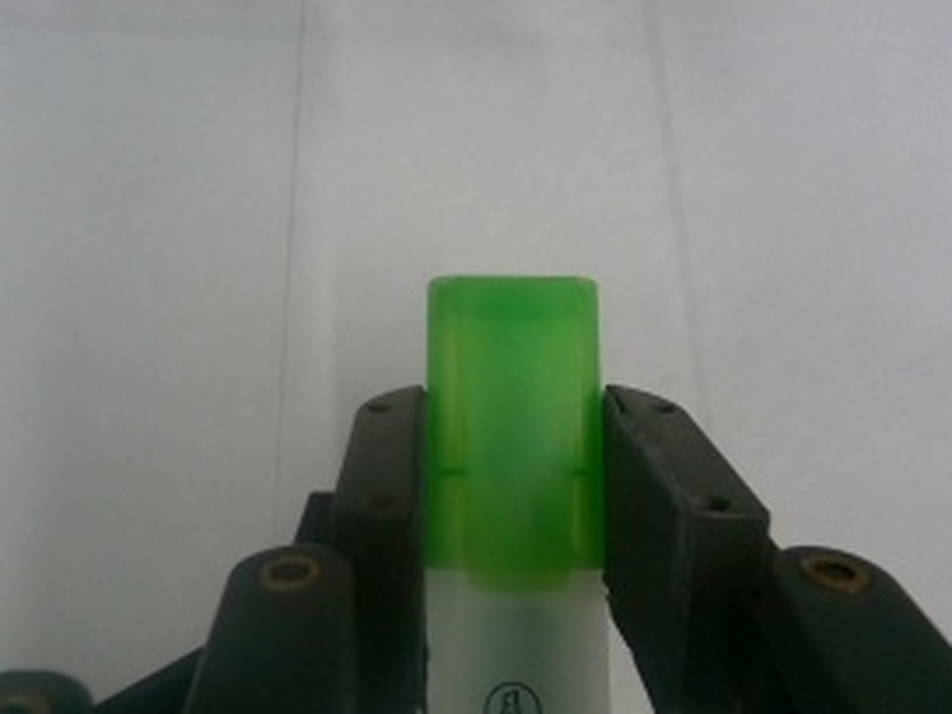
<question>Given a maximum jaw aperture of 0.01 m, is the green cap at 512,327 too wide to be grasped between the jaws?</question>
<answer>yes</answer>
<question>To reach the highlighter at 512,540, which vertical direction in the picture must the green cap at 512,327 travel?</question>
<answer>down</answer>
